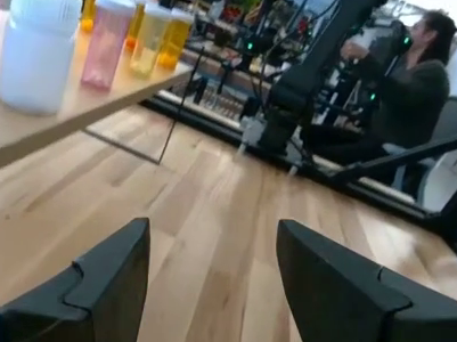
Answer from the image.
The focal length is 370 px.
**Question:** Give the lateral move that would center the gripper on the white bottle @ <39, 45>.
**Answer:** Left: 0.080 metres

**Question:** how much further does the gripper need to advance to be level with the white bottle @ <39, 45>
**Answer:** Approximately 0.087 metres

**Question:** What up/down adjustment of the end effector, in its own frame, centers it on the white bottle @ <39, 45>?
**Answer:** Up: 0.053 metres

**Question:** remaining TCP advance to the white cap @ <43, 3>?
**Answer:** Approximately 0.088 metres

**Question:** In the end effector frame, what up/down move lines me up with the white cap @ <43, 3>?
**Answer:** Up: 0.071 metres

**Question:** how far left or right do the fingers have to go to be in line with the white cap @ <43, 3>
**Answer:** Left: 0.076 metres

